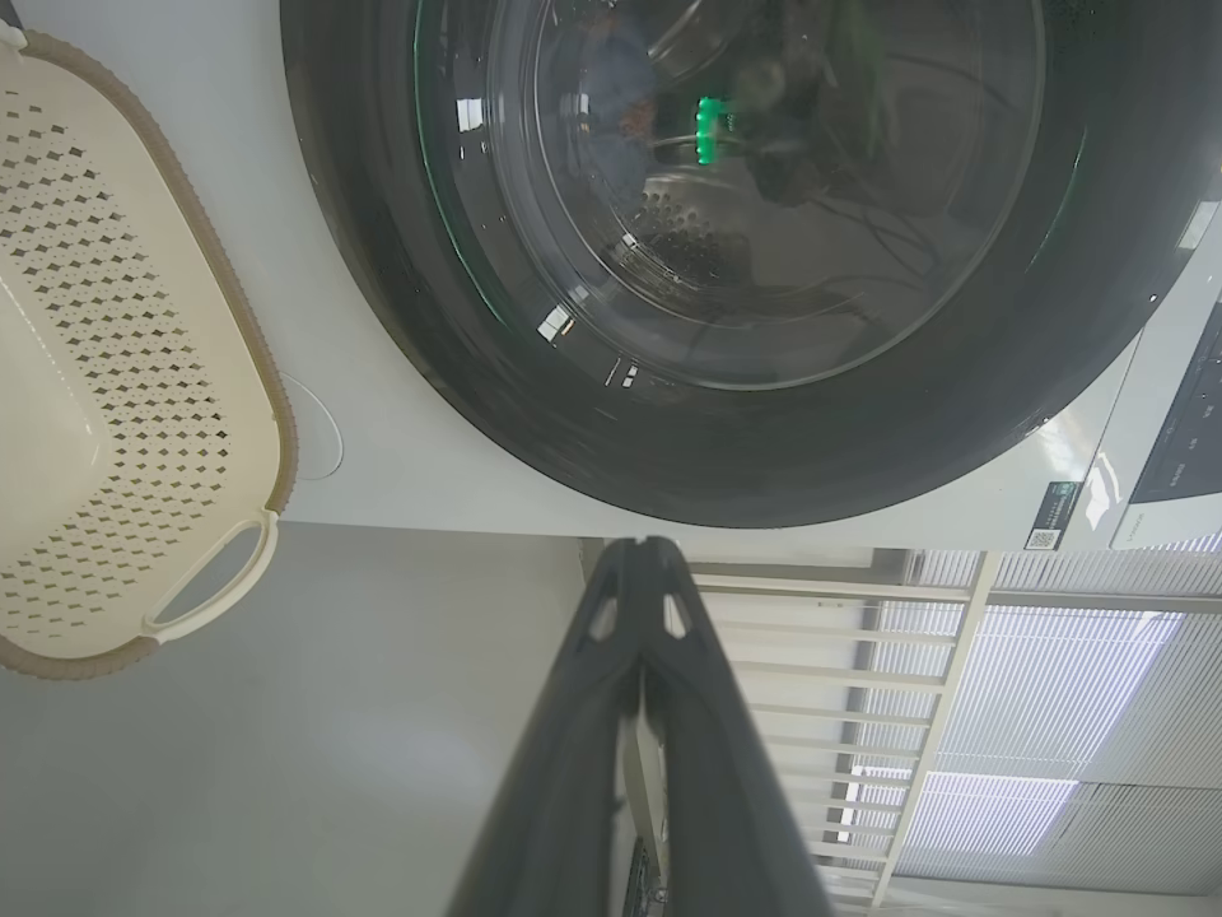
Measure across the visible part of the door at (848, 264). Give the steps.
Real size ≈ 43.1 cm
Edge pixels: (346, 264), (1185, 264)
Size in pixels = 1185 - 346 = 839 px
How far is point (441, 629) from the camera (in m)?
0.88
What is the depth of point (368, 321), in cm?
42.1
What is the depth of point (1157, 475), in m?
0.39
